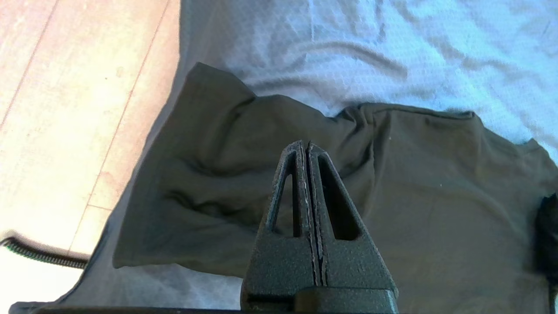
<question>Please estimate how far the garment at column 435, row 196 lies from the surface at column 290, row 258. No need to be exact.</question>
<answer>about 31 cm</answer>
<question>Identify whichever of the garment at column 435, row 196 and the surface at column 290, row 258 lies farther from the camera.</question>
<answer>the garment at column 435, row 196</answer>
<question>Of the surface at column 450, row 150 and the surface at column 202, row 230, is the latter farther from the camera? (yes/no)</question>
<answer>no</answer>
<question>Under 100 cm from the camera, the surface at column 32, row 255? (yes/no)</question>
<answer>yes</answer>
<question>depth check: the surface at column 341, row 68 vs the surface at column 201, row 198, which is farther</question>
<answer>the surface at column 341, row 68</answer>
